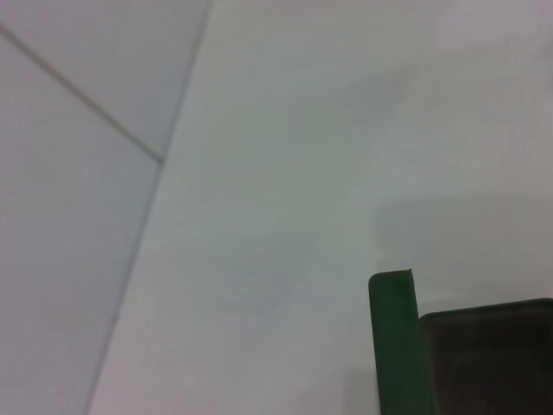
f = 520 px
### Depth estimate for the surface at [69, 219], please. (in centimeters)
Approximately 43.9 cm.

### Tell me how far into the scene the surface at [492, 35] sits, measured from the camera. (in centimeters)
Estimated at 38.5 cm.

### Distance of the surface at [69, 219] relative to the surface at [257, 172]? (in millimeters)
Roughly 161 mm in a straight line.

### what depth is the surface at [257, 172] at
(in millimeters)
I'd say 453 mm.

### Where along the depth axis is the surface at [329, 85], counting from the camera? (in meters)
Roughly 0.446 m from the viewpoint.

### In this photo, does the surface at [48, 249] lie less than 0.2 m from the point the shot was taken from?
nope

